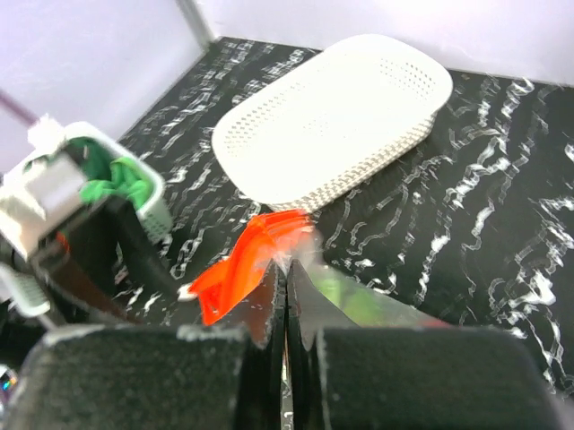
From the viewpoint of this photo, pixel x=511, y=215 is 47 centimetres away.
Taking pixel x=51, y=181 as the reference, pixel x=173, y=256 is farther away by 36 centimetres.
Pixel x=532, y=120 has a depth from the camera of 53 centimetres.
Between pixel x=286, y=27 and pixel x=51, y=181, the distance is 71 centimetres.
